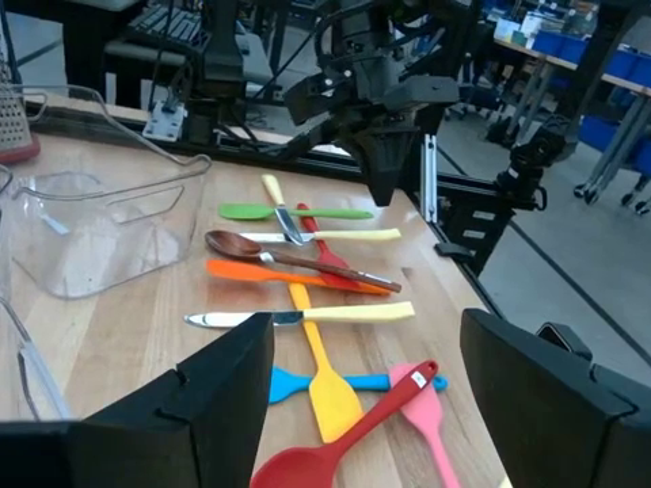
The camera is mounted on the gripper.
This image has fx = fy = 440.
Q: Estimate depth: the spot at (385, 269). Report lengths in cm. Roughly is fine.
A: Roughly 54 cm from the viewpoint.
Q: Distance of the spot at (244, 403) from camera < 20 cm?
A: Yes.
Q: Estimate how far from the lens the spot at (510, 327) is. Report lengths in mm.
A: 92 mm from the camera.
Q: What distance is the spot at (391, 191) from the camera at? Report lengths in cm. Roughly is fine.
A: Its depth is about 43 cm.
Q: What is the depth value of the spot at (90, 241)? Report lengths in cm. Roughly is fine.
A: The camera is 36 cm from the spot at (90, 241).
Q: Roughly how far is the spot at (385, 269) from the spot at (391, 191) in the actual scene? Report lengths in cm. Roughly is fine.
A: About 14 cm.
